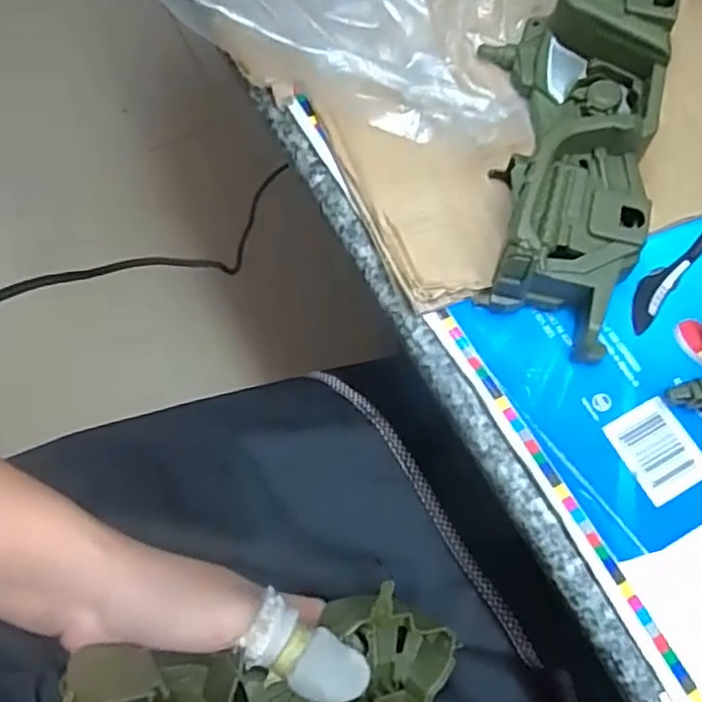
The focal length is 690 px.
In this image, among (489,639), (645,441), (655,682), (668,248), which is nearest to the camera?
(655,682)

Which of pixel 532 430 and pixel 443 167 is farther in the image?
pixel 443 167

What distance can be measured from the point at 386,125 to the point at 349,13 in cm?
4.5

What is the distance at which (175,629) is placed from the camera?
0.893 ft

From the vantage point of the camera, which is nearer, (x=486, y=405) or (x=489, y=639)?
(x=486, y=405)

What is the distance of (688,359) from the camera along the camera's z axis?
267mm

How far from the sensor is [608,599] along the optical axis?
0.24 m

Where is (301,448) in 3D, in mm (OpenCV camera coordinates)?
(-27, 54, 384)

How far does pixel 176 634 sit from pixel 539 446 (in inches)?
6.25

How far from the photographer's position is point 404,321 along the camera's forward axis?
11.12 inches

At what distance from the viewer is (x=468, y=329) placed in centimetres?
28.0

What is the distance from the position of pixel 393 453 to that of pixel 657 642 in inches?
7.38

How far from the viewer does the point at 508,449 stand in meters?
0.26

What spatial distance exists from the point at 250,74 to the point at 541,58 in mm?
133

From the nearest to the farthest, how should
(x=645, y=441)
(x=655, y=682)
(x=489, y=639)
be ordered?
(x=655, y=682) < (x=645, y=441) < (x=489, y=639)

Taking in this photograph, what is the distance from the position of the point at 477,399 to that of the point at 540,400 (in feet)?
0.08

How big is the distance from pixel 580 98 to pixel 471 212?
0.07 m

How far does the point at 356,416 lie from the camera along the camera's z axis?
1.330ft

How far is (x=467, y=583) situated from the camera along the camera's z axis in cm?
37.0

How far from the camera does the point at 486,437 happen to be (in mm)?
262

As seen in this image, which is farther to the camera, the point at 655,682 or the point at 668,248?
the point at 668,248

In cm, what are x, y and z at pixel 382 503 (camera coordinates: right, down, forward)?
(1.7, 8.4, 37.9)

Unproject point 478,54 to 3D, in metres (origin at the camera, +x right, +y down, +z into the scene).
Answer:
(0.060, -0.138, 0.318)
